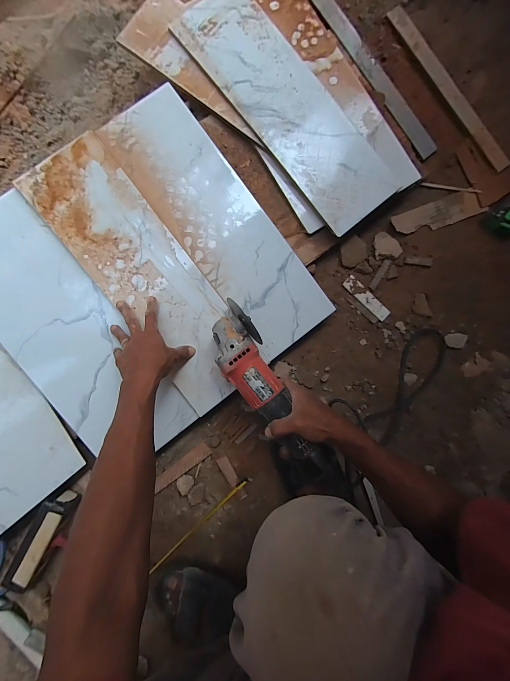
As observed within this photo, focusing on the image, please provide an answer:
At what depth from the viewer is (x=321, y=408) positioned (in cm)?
42.8

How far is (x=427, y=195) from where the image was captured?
0.602 metres

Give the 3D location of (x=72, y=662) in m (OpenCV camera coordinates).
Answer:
(-0.126, 0.223, 0.199)

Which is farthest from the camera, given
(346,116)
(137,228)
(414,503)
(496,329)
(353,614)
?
(496,329)

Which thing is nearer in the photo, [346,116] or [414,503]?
[414,503]

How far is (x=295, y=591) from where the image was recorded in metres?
0.173

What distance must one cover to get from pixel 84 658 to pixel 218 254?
49.6 cm

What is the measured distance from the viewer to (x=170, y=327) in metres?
0.502

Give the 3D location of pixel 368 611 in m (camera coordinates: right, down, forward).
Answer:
(0.065, 0.154, 0.164)

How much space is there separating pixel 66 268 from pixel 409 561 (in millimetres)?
593

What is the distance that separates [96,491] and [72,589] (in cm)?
7.4

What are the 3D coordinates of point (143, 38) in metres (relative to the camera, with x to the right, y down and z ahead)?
(-0.210, -0.569, 0.543)

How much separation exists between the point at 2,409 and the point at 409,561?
24.31 inches

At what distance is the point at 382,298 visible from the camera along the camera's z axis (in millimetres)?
588

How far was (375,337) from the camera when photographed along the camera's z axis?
58.2 cm

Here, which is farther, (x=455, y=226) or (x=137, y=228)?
(x=455, y=226)

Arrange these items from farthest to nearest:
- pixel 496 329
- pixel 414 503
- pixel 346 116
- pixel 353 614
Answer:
pixel 496 329 > pixel 346 116 > pixel 414 503 > pixel 353 614

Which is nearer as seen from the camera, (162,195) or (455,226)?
(162,195)

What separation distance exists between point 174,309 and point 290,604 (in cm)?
42.5

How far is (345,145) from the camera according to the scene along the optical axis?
1.770ft

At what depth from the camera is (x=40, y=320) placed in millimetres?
492

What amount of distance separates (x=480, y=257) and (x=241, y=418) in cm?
60.3

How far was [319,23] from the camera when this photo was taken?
0.567 meters
